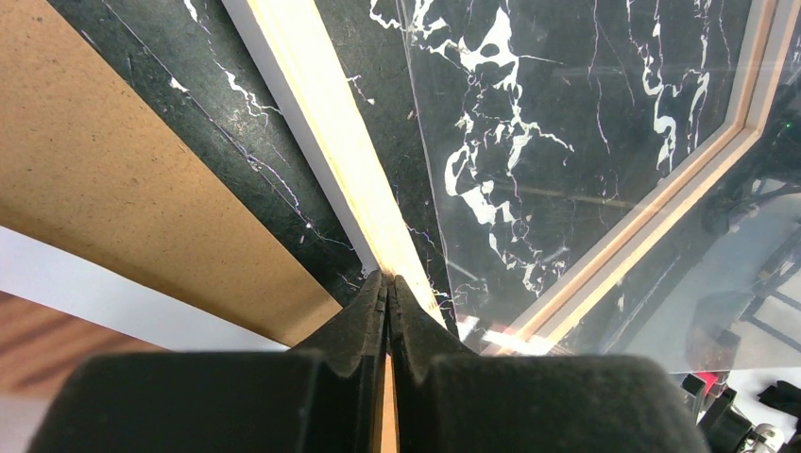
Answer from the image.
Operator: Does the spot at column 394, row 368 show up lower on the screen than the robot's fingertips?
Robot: Yes
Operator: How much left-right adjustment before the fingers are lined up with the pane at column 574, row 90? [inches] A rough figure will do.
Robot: Right 4 inches
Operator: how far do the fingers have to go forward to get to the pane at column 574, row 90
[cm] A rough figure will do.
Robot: 10 centimetres
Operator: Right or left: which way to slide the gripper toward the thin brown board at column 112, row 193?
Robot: Left
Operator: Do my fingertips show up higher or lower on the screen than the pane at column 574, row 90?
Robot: Lower
